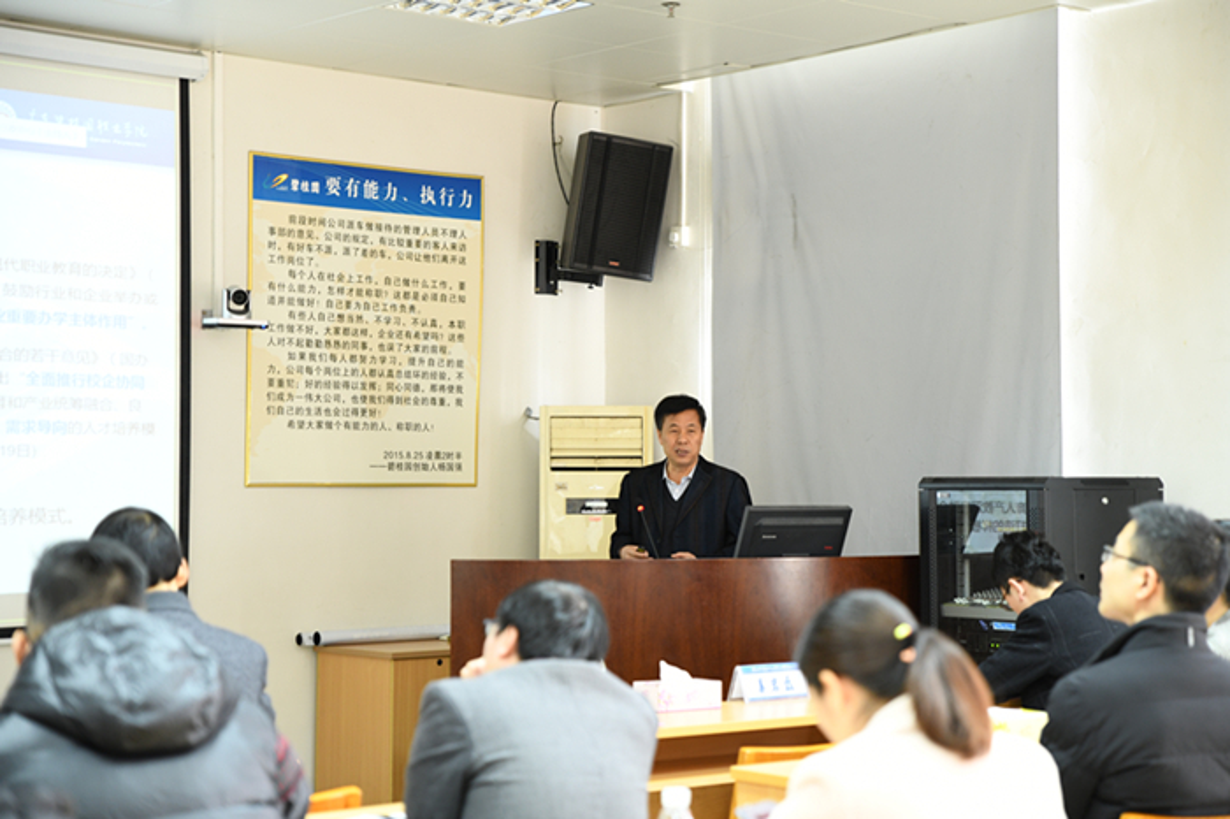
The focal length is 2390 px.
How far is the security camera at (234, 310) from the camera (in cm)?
971.7
